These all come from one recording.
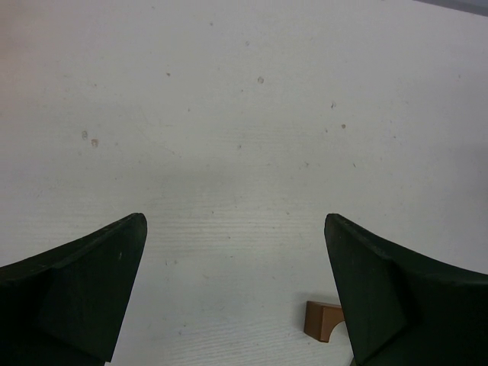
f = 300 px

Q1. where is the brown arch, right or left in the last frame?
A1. right

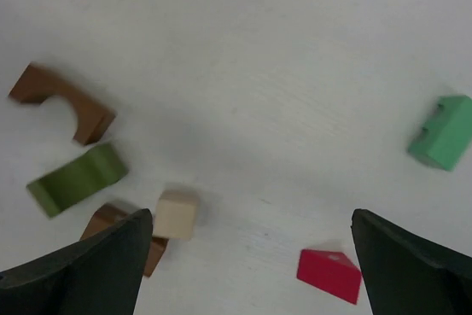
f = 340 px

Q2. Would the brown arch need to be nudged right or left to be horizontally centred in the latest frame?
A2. right

